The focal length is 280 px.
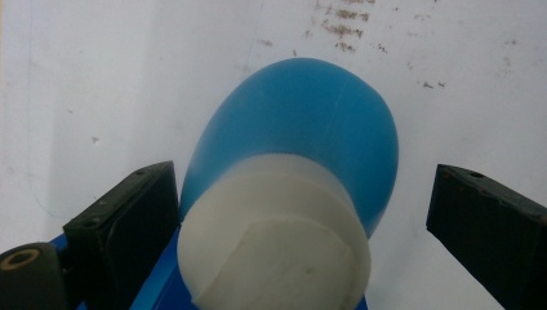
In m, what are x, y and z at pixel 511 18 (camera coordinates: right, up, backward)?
(0.166, 0.096, -0.195)

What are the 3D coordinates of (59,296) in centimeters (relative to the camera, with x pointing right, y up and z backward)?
(-3.9, -2.6, -5.1)

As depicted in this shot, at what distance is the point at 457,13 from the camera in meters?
0.20

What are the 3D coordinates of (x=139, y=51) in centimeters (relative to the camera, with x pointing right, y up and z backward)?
(-10.5, 8.2, -21.7)

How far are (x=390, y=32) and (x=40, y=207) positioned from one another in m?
0.34

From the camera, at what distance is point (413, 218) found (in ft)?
0.78

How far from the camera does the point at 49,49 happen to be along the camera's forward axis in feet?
0.73

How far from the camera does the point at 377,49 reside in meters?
0.21

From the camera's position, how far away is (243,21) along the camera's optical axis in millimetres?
206

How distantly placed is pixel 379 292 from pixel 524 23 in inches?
9.45

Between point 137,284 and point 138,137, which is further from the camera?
point 138,137

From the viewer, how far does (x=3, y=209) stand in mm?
272

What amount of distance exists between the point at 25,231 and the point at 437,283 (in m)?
0.40

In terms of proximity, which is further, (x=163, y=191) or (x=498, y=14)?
(x=498, y=14)

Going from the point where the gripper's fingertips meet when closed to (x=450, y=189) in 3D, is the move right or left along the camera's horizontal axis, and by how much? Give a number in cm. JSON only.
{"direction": "right", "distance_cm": 4.4}

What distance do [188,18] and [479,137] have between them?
0.24 metres

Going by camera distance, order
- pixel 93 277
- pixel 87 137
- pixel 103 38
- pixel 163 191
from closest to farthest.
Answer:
1. pixel 93 277
2. pixel 163 191
3. pixel 103 38
4. pixel 87 137

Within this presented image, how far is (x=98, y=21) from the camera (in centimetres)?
21.4

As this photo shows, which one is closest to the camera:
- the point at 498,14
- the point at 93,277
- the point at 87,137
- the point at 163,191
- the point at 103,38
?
the point at 93,277

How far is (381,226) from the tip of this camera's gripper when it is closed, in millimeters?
161

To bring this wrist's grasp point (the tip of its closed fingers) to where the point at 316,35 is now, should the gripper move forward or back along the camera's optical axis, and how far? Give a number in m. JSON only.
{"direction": "forward", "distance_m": 0.092}

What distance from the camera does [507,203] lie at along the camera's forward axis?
0.220 ft

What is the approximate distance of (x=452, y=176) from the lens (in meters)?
0.08

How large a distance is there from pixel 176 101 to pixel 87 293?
185mm

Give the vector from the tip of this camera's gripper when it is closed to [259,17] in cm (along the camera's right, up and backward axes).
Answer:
(-2.0, 10.9, -9.1)

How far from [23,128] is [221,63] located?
0.618 feet
